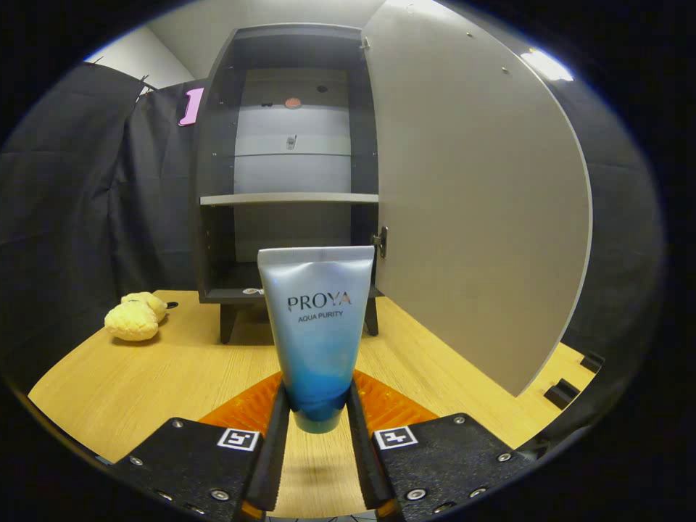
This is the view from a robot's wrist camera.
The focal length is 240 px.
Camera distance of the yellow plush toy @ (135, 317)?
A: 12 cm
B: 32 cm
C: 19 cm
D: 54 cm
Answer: B
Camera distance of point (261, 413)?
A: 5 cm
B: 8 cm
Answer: B
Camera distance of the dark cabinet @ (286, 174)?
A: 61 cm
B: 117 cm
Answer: A
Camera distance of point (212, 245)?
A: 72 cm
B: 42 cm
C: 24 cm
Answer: B
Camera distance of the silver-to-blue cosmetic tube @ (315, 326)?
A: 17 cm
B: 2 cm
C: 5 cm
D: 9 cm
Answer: D
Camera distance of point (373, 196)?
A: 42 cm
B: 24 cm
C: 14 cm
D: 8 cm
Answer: A
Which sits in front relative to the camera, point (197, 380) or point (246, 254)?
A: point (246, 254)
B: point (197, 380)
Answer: B
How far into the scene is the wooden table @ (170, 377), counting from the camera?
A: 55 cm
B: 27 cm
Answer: B
